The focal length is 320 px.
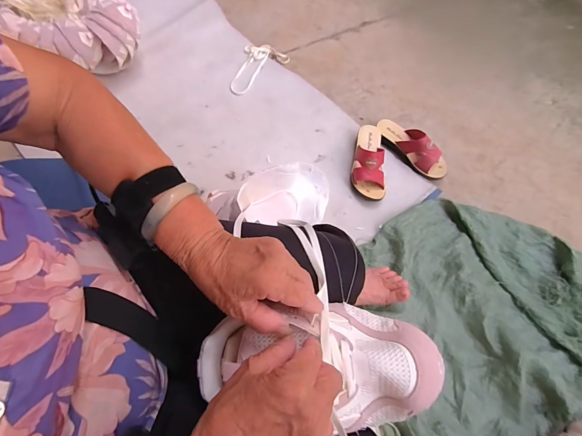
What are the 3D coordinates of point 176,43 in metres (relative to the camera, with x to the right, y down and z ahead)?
(-0.398, -0.601, 1.075)

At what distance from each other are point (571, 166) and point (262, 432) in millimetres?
1168

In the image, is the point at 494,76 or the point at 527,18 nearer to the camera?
the point at 494,76

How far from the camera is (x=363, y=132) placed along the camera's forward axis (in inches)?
37.23

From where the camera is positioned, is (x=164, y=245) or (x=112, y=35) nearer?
(x=164, y=245)

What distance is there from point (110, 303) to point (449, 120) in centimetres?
105.9

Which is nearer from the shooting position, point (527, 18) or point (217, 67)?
point (217, 67)

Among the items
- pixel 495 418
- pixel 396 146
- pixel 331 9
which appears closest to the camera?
pixel 495 418

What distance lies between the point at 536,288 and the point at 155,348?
0.868 m

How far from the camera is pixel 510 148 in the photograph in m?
1.011

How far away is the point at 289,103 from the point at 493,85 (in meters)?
0.672

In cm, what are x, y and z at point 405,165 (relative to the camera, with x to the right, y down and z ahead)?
(31.4, -14.8, 93.8)

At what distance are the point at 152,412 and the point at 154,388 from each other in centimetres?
2.1

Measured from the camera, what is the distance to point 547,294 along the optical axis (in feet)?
2.662

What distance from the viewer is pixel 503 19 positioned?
128.5 centimetres

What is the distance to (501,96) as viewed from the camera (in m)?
1.093

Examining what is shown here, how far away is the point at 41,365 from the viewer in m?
0.186

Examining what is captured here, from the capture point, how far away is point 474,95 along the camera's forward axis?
106.7cm

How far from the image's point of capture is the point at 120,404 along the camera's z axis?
0.260 meters

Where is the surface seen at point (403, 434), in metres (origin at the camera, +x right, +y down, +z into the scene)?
(0.207, 0.406, 0.635)

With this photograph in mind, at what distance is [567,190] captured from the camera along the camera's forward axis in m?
0.960

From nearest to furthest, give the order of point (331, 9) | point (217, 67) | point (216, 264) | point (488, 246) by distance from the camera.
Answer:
1. point (216, 264)
2. point (488, 246)
3. point (217, 67)
4. point (331, 9)

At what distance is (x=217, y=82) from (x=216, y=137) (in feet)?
0.731
